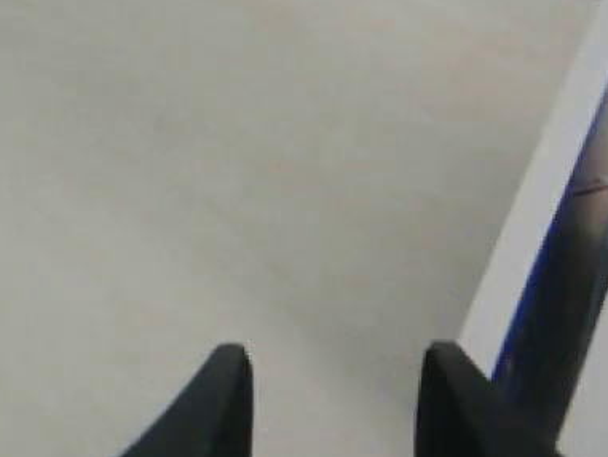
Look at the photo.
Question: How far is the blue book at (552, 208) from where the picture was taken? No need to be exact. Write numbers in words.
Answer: Twenty-two centimetres.

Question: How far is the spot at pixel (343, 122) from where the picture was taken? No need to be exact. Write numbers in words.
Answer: Forty-nine centimetres.

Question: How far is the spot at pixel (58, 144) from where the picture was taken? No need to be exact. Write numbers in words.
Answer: Fifty-four centimetres.

